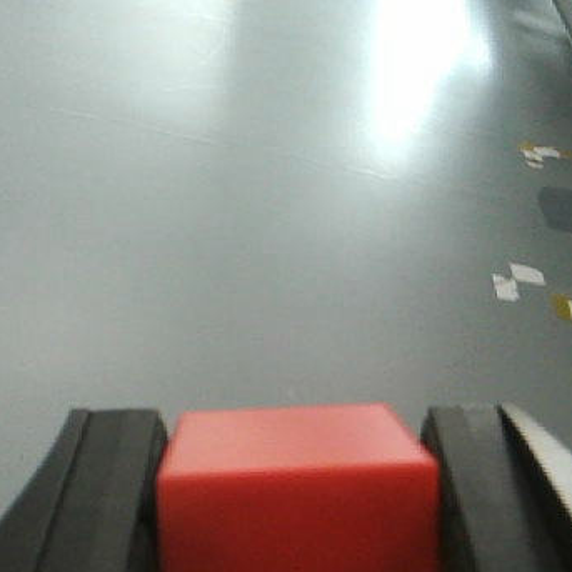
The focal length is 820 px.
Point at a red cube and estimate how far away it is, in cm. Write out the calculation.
Location: (299, 512)
Endpoints: (159, 539), (438, 534)
Apparent size = sqrt((438 - 159)^2 + (539 - 534)^2) = 279 px
Actual size: about 3.4 cm
Depth = focal length * actual size / apparent size = 820 * 3.4 / 279 = 10.0 cm
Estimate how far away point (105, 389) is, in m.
1.342
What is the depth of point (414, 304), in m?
1.629
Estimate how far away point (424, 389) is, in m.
1.467
